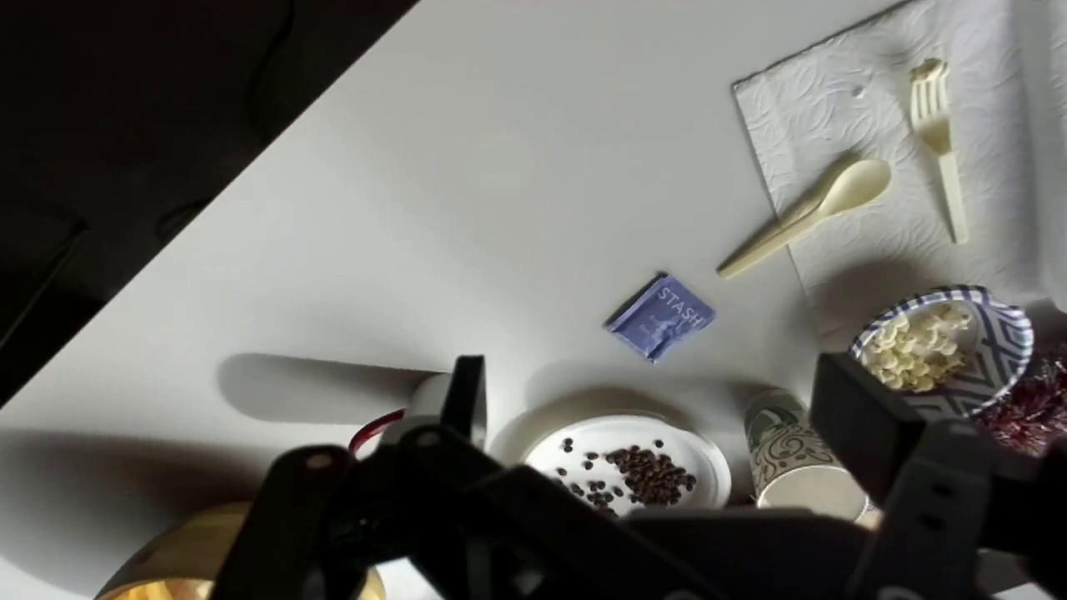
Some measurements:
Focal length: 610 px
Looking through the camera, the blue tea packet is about 53.8 cm away.
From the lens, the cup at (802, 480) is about 49.4 cm away.
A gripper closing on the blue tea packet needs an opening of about 7.1 cm.
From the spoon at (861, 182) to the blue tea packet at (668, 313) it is 18.0 cm.
